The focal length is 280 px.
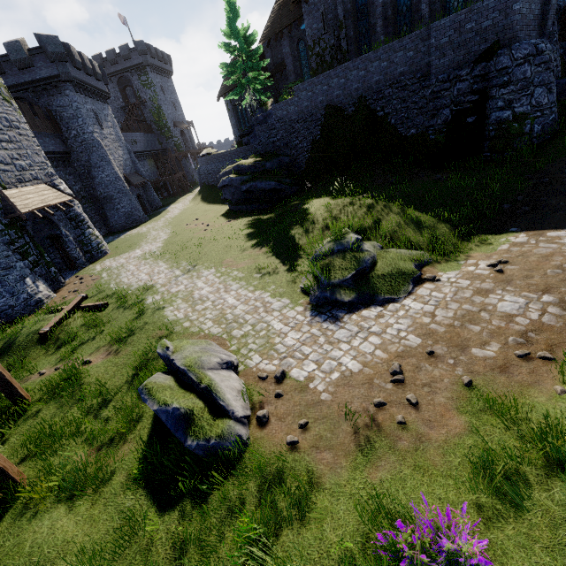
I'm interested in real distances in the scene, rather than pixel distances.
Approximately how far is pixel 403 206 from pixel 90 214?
102 feet

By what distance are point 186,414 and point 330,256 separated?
6510 millimetres

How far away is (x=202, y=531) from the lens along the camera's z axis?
3.97 meters

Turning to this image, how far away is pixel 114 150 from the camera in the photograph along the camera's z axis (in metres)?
32.5

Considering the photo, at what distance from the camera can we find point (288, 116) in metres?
22.8

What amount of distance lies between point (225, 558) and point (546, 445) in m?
4.60

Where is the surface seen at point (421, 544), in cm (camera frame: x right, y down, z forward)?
(157, 296, 320)

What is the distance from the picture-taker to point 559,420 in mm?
3889

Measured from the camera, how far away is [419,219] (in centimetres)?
1162

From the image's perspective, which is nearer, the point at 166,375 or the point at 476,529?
the point at 476,529

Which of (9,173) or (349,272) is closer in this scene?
(349,272)

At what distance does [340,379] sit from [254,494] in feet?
8.81

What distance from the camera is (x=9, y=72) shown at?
982 inches

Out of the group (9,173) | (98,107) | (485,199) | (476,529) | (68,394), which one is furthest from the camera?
(98,107)

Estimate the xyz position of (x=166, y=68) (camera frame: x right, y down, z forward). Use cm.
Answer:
(-2200, -4057, 5353)

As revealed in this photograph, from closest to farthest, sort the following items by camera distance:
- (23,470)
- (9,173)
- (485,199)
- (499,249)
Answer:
1. (23,470)
2. (499,249)
3. (485,199)
4. (9,173)

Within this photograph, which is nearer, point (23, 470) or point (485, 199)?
point (23, 470)

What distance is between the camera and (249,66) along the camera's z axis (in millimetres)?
24625

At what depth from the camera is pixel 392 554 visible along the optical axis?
129 inches

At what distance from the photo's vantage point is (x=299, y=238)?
46.4 feet

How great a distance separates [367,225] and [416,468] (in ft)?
33.4

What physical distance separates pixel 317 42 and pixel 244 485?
96.9 feet

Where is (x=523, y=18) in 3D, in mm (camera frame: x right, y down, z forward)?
(10022, -11056, 11812)
